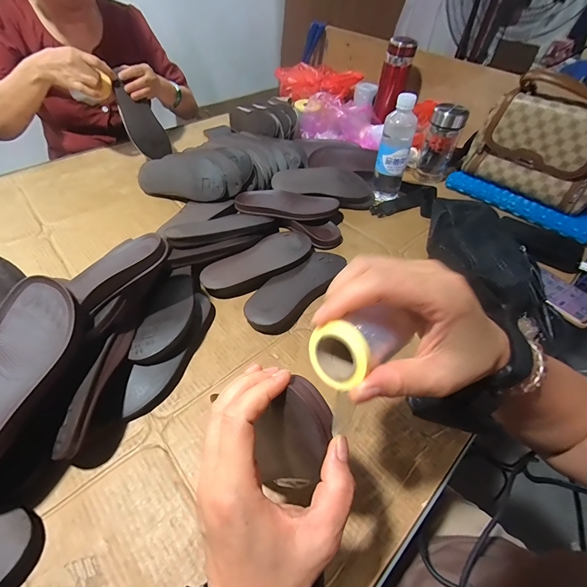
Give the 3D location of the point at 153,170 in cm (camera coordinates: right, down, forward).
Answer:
(-29.7, -26.2, 64.9)

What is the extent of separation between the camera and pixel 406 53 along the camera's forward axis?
748mm

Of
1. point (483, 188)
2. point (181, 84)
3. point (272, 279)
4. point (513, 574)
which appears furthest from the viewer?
point (181, 84)

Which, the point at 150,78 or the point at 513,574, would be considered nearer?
the point at 513,574

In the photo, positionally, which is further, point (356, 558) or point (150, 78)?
point (150, 78)

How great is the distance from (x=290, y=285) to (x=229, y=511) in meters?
0.353

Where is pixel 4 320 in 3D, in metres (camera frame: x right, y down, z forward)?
(-0.306, 0.028, 0.324)

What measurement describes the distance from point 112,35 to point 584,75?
192.2 centimetres

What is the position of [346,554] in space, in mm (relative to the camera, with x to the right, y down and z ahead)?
(51, 249, 292)

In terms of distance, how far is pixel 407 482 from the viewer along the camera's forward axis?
0.336 metres

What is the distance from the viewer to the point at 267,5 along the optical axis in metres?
1.782

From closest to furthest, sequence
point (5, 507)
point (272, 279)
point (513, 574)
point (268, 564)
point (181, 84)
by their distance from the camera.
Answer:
point (268, 564) < point (513, 574) < point (5, 507) < point (272, 279) < point (181, 84)

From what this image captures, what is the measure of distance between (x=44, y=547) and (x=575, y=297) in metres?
0.759

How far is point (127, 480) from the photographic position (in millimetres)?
323

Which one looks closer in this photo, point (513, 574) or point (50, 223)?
point (513, 574)

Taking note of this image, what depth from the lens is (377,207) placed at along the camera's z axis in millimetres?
674

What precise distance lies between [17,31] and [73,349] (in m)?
0.868

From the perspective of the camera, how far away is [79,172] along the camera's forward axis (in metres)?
0.725

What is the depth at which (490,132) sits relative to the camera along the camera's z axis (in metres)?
0.669

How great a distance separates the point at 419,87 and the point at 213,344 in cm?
91.3

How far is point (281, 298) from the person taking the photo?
1.523 ft

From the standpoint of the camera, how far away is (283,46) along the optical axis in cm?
196.0

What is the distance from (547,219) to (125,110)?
0.961 meters
